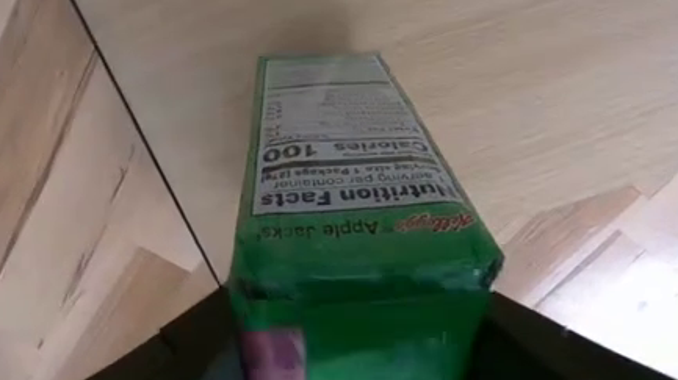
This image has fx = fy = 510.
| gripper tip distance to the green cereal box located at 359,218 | 3.3 cm |
